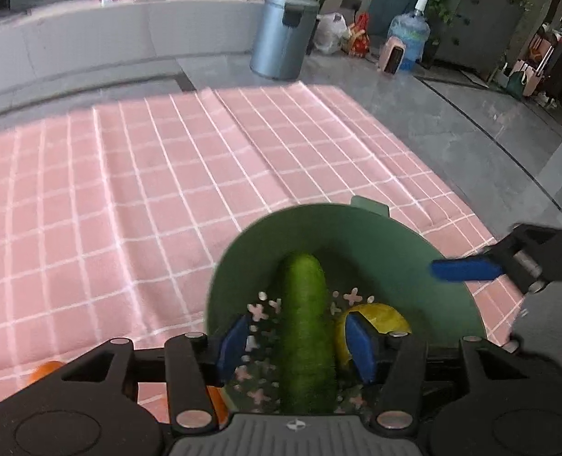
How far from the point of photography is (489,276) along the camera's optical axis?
0.179 meters

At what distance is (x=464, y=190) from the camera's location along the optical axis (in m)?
1.248

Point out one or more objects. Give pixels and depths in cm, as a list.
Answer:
- green bowl [390,245]: 27.1 cm

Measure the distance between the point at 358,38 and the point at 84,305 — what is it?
2.199 metres

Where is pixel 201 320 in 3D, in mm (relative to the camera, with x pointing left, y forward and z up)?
(63, 255, -72)

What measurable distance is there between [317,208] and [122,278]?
6.66 inches

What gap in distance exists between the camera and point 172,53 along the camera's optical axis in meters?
1.435

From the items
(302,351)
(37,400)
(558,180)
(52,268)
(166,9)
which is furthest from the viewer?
(558,180)

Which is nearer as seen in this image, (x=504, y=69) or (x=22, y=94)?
(x=22, y=94)

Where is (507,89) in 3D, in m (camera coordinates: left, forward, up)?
(-2.360, 2.810, 1.493)

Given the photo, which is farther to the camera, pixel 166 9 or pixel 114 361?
pixel 166 9

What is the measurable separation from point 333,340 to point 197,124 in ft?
1.072

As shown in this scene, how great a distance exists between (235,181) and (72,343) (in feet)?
0.764

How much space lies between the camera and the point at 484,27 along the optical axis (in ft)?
7.037

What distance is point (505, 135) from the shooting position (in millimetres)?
1870

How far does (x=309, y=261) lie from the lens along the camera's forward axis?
0.252 meters

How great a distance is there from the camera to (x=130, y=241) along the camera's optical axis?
28.4 centimetres

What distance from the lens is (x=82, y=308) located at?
235 mm
